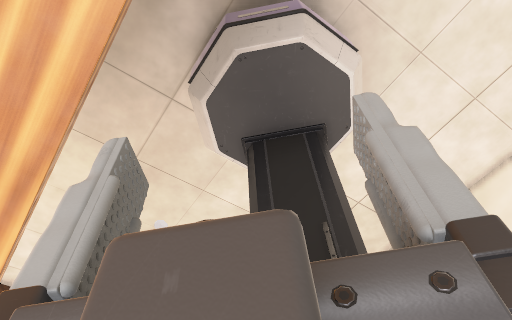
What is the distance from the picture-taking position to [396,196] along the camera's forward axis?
101 mm

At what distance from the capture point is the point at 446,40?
116.8cm

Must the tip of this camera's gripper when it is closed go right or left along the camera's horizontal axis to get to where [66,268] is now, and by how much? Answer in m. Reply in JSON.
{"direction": "left", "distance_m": 0.046}

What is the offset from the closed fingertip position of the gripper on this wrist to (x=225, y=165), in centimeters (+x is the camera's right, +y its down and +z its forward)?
(-11.5, 2.9, 126.2)

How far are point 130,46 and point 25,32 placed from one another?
80.3cm

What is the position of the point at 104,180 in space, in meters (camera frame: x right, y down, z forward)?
(-0.054, 0.007, 0.129)

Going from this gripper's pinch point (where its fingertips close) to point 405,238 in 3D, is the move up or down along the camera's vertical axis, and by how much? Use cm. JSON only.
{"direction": "down", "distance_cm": 3.1}

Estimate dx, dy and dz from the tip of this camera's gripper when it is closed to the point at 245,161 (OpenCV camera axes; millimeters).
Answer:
(-27, 12, 946)

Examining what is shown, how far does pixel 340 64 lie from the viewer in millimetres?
939

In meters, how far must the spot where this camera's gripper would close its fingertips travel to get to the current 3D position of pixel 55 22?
0.321

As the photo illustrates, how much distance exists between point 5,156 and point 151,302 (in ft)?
1.699

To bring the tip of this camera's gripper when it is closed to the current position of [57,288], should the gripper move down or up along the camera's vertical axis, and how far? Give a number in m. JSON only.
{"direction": "down", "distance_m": 0.041}

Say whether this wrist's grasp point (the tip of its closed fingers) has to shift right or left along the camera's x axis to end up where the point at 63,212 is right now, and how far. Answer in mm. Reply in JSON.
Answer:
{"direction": "left", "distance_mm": 57}

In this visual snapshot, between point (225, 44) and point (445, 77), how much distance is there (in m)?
0.798

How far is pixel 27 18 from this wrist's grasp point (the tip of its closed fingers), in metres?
0.337

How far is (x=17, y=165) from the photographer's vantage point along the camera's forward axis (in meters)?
0.471

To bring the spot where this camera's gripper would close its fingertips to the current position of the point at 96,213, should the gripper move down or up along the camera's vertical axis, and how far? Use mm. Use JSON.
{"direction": "down", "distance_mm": 25}

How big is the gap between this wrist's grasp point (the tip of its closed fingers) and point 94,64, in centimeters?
31.2

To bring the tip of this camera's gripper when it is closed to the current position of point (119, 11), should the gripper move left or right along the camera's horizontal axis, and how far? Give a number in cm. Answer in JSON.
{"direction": "left", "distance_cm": 13.4}

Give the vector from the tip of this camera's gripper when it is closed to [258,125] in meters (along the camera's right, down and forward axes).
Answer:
(0.013, -0.091, 0.874)
